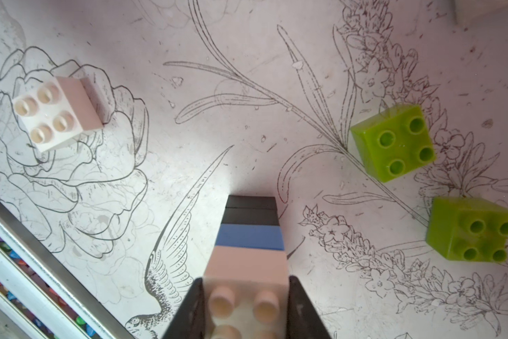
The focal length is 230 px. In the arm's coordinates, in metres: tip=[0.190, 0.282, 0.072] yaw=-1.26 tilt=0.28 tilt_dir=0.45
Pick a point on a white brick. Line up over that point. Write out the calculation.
White brick: pixel (247, 318)
Where the gripper would land: (246, 291)
Error right in the picture ≈ 0.002 m
Error up in the picture ≈ -0.002 m
Picture right, in the arm's axes = (cos(yaw), sin(yaw)) = (cos(-1.26), sin(-1.26)) = (0.306, -0.952)
Picture up, in the arm's axes = (-sin(yaw), cos(yaw)) = (0.952, 0.306)
Move = error right · picture right + error up · picture up = 0.002 · (0.306, -0.952) + (-0.002) · (0.952, 0.306) = (-0.001, -0.003) m
Goal = tip + move = (0.190, 0.282) + (-0.001, -0.003) = (0.189, 0.279) m
Distance to move = √((-0.001)² + (-0.003)²) = 0.003 m
Lined up before the move (within 0.02 m)? 0.003 < 0.02, so yes
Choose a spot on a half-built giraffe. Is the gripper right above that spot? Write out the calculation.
Half-built giraffe: pixel (248, 238)
Where the gripper would land: (246, 291)
Error right in the picture ≈ 0.001 m
Error up in the picture ≈ 0.011 m
Picture right, in the arm's axes = (cos(yaw), sin(yaw)) = (cos(-1.26), sin(-1.26)) = (0.306, -0.952)
Picture up, in the arm's axes = (-sin(yaw), cos(yaw)) = (0.952, 0.306)
Move = error right · picture right + error up · picture up = 0.001 · (0.306, -0.952) + 0.011 · (0.952, 0.306) = (0.011, 0.002) m
Goal = tip + move = (0.190, 0.282) + (0.011, 0.002) = (0.201, 0.284) m
Distance to move = √(0.011² + 0.002²) = 0.011 m
Lined up (within 0.02 m)? 0.011 < 0.02, so yes
